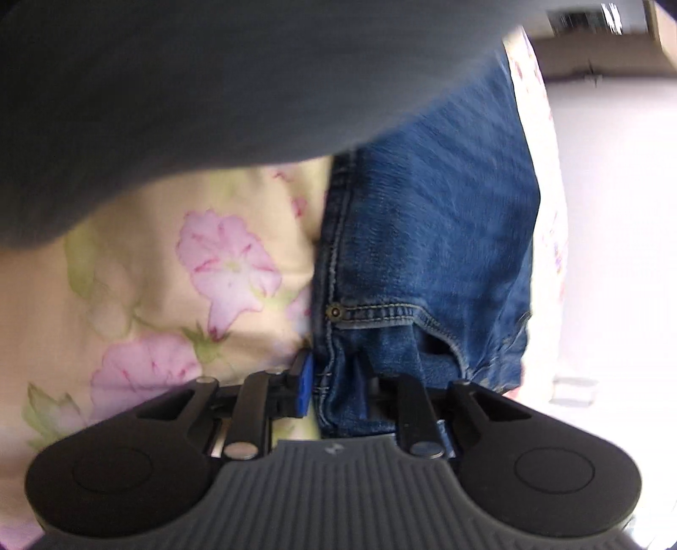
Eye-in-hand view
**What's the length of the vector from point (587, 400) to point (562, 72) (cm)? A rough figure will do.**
254

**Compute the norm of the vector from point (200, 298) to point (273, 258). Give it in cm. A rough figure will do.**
4

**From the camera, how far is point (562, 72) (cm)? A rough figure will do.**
168

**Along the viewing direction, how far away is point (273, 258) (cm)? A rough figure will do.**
13

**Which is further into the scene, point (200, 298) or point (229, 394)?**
point (200, 298)

